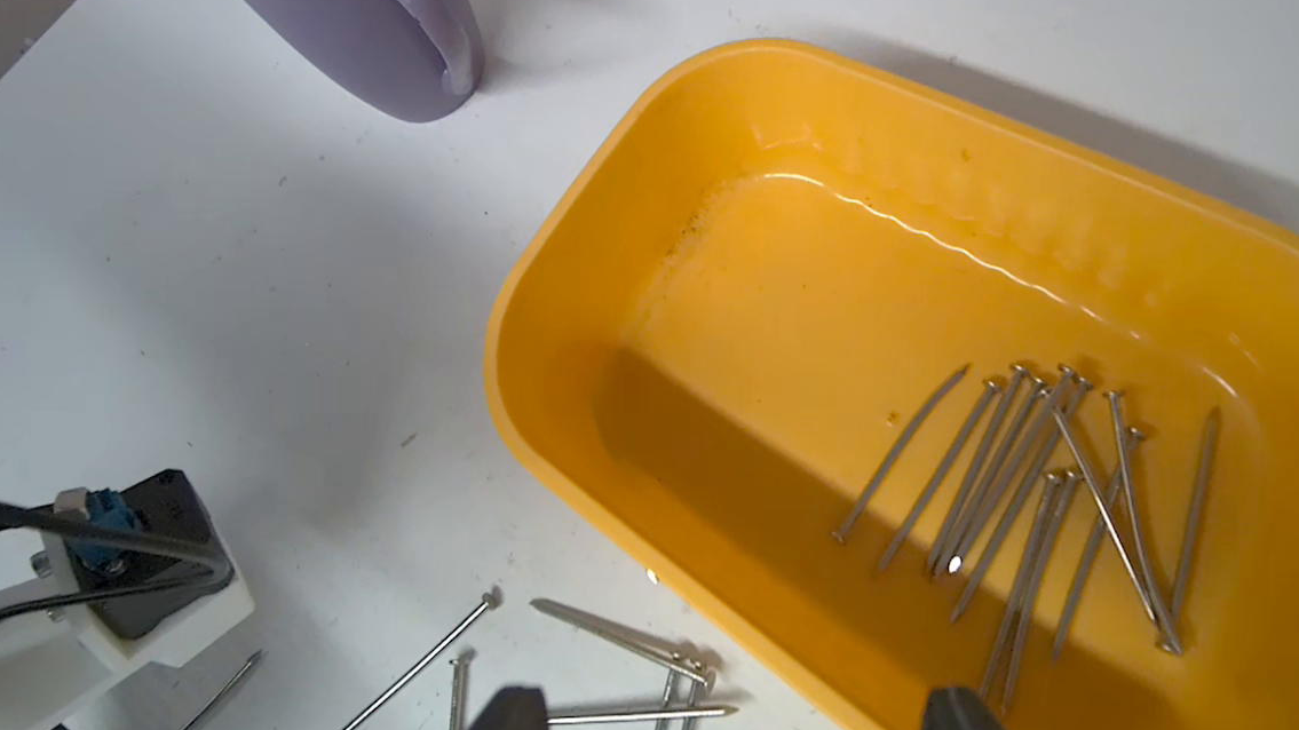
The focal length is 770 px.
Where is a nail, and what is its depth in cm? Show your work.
Pixel: (936, 396)
Endpoints: (836, 539), (956, 370)
Apparent size = √((956 - 836)² + (539 - 370)²) = 207 px
Physical size ≈ 6.9 cm
Distance = focal length × physical size / apparent size = 770 × 6.9 / 207 = 25.7 cm
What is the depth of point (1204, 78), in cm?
30.5
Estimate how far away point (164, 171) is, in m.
0.42
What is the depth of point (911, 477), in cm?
26.3
